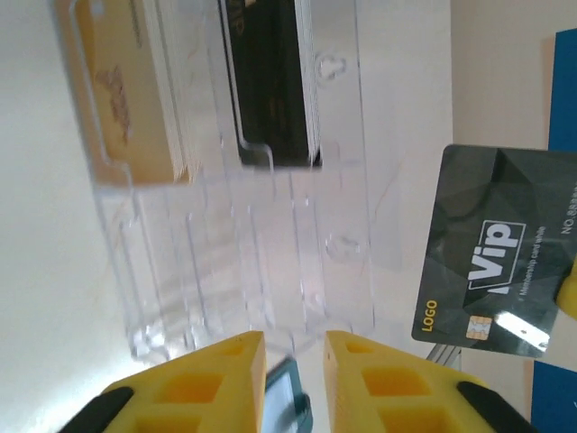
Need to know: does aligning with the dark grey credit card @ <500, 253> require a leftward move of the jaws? No
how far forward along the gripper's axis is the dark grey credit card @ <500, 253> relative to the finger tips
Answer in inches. 2.2 inches
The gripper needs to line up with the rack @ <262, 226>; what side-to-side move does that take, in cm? 2.3 centimeters left
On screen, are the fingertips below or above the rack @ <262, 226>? Below
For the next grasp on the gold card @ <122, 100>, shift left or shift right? Left
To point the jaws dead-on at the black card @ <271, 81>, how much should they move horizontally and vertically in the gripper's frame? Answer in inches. 0.4 inches left and 2.3 inches up
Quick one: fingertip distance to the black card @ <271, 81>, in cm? 11.8 centimeters
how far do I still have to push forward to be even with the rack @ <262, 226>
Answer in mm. 174 millimeters
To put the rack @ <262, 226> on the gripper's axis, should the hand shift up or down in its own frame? Down
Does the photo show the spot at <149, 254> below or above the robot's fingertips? Above
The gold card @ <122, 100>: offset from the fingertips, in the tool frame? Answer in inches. 3.1 inches left, 2.0 inches up and 3.8 inches forward
